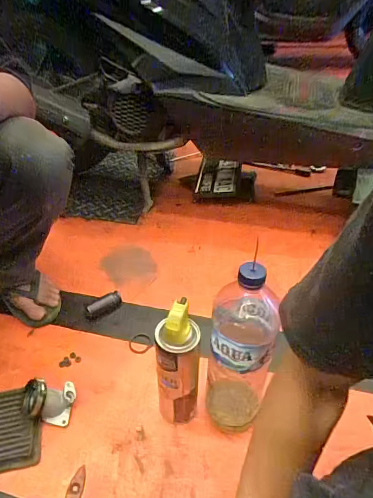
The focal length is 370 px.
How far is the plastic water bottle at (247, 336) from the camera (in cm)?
52.1
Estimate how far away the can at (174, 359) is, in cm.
54.5
